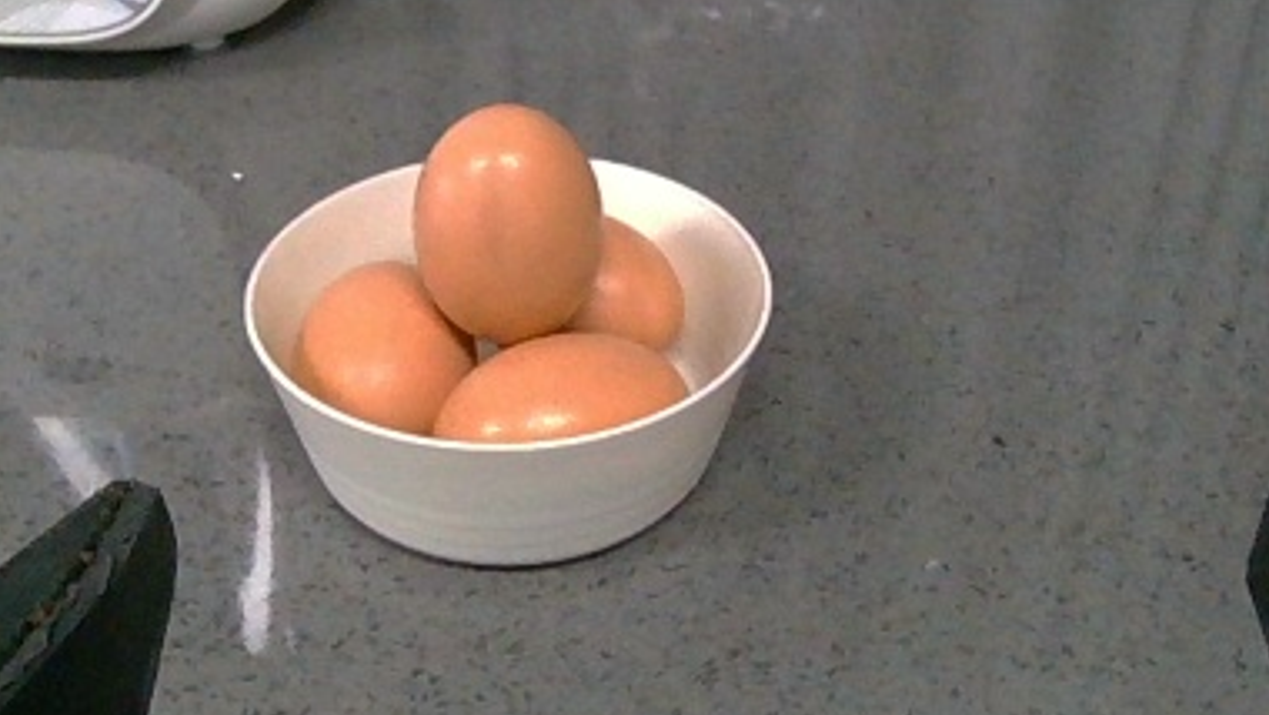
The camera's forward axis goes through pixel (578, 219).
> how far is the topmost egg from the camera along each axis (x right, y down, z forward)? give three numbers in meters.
[-0.016, -0.005, 0.283]
